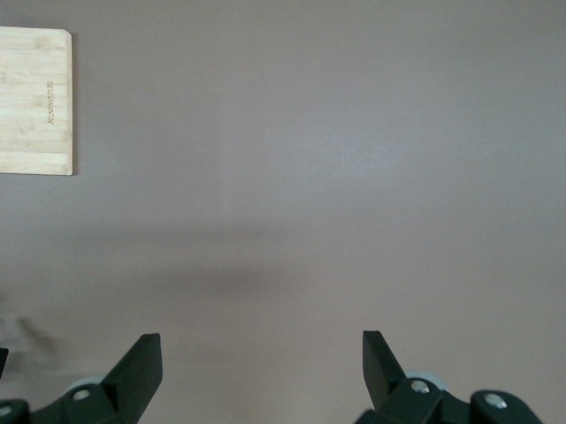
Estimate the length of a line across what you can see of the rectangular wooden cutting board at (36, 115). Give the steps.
True span ≈ 24.0 cm
Opposite edges: (36, 28), (36, 173)
Apparent span = 173 - 28 = 145 px
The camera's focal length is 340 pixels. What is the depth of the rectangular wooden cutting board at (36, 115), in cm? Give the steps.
Depth = focal length × true span / apparent span = 340 × 24.0 / 145 = 56.3 cm
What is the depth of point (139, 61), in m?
0.575
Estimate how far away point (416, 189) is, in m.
0.586
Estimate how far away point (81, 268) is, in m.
0.605
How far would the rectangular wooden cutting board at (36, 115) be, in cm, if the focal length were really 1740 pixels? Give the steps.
Depth = focal length × true span / apparent span = 1740 × 24.0 / 145 = 288.0 cm
